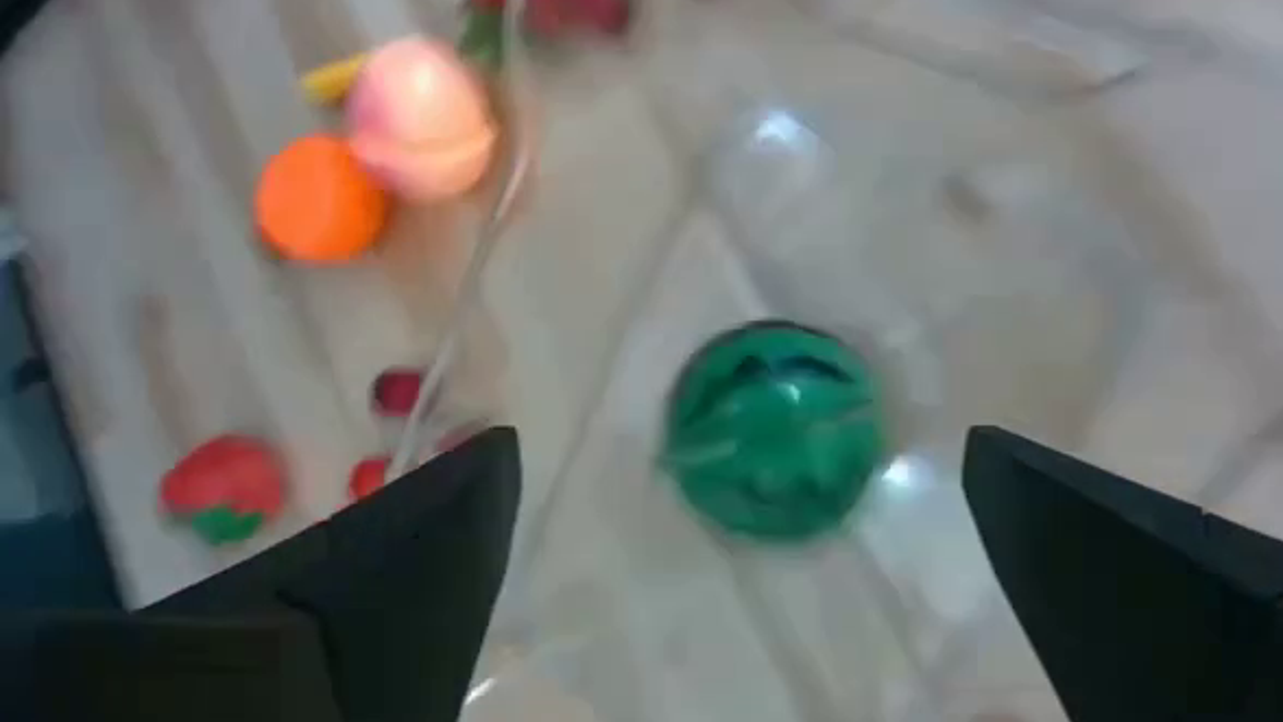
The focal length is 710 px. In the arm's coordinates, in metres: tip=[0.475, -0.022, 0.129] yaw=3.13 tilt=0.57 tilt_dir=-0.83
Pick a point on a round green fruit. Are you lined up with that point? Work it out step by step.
Round green fruit: at (773, 426)
Where the gripper would land: (893, 409)
Offset right in the picture ≈ -0.029 m
Offset up in the picture ≈ -0.003 m
Picture right, in the arm's axes = (cos(yaw), sin(yaw)) = (cos(3.13), sin(3.13)) = (-1.000, 0.012)
Picture up, in the arm's axes = (-sin(yaw), cos(yaw)) = (-0.012, -1.000)
Move = offset right × picture right + offset up × picture up = -0.029 × (-1.000, 0.012) + (-0.003) × (-0.012, -1.000) = (0.029, 0.003) m
Target = tip + move = (0.475, -0.022) + (0.029, 0.003) = (0.504, -0.019) m
Distance to move = √(0.029² + 0.003²) = 0.029 m
Lined up (within 0.02 m)? 0.029 ≥ 0.02, so no
